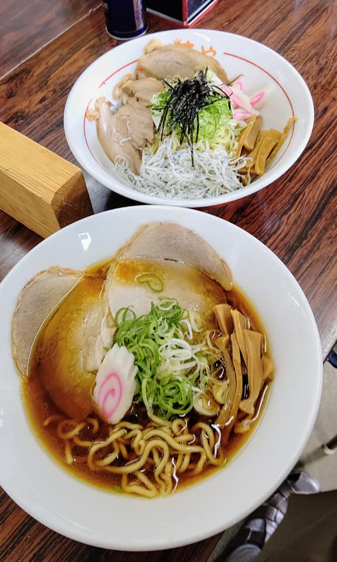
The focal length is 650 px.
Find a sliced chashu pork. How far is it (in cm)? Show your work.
Location: (62, 335)
Opposite edges: (55, 267), (70, 416)
Size in pixels = sqrt((70 - 55)^2 + (416 - 267)^2) = 150 px
True size: about 10.2 cm
Depth = focal length * true size / size in pixels = 650 * 10.2 / 150 = 44.2 cm
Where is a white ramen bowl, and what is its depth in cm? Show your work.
Location: (234, 64)
Opposite edges: (64, 117), (310, 94)
Size in pixels = sqrt((310 - 64)^2 + (117 - 94)^2) = 247 px
True size: about 20.7 cm
Depth = focal length * true size / size in pixels = 650 * 20.7 / 247 = 54.5 cm
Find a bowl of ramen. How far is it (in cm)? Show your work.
Location: (189, 117)
Opposite edges: (64, 122), (312, 112)
Size in pixels = sqrt((312 - 64)^2 + (122 - 112)^2) = 248 px
True size: about 20.6 cm
Depth = focal length * true size / size in pixels = 650 * 20.6 / 248 = 54.0 cm
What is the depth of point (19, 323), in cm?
43.0
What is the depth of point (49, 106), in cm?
61.6
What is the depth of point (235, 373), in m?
0.42
